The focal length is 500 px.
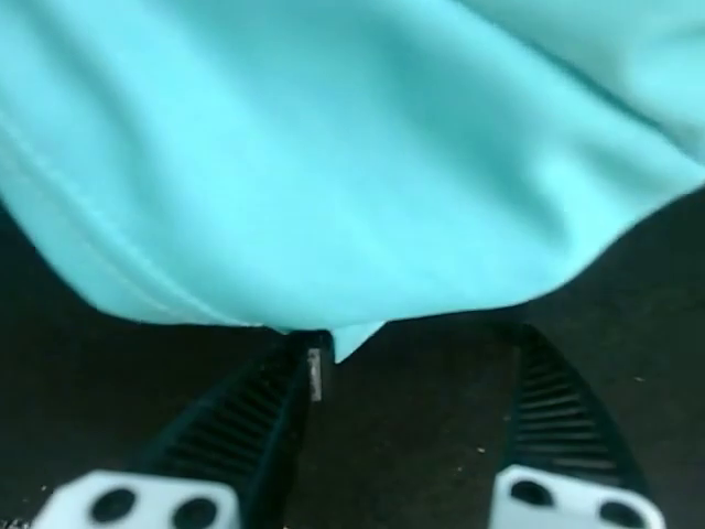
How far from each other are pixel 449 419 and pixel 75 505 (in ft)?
0.340

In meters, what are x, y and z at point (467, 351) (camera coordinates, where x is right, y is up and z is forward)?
(0.033, -0.026, 0.138)

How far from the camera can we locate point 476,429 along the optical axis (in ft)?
0.491

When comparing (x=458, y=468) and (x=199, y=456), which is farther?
(x=458, y=468)

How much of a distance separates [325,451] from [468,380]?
51 mm

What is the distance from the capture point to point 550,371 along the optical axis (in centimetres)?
10.7

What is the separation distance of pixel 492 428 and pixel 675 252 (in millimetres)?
69

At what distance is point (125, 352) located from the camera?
146 mm

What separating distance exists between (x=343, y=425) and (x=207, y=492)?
80mm

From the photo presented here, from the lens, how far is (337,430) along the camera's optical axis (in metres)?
0.154

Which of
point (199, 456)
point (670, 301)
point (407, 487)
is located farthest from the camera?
point (407, 487)

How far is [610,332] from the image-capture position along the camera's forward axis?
0.434ft

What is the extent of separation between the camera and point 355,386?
14.6cm

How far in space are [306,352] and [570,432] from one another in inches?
2.30

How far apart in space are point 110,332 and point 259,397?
64mm

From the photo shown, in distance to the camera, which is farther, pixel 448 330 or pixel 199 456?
pixel 448 330

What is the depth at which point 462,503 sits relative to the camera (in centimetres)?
16.4

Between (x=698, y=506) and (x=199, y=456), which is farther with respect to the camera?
(x=698, y=506)

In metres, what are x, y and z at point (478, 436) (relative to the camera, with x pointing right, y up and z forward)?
(0.040, -0.054, 0.151)

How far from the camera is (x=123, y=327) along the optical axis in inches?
5.59

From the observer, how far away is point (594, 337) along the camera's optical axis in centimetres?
13.3

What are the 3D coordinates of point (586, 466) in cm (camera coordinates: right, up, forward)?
(4.0, -3.5, 8.3)

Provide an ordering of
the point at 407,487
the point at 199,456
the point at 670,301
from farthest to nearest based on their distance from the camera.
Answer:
1. the point at 407,487
2. the point at 670,301
3. the point at 199,456
